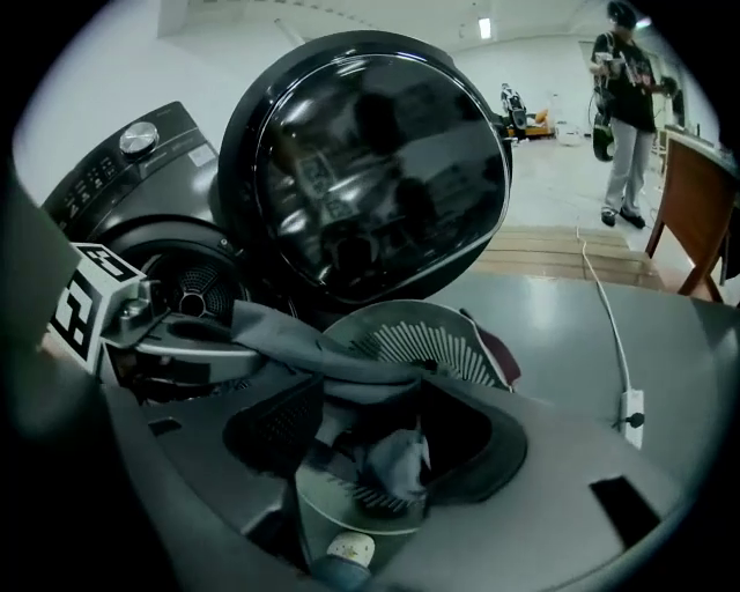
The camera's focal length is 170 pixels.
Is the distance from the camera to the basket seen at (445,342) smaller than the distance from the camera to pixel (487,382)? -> nope
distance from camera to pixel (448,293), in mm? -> approx. 613 millimeters
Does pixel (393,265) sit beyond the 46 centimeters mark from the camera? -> nope
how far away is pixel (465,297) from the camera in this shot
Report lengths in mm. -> approx. 565 millimeters
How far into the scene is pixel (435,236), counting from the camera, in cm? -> approx. 25.4 centimeters
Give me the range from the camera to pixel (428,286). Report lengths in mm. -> approx. 335 millimeters
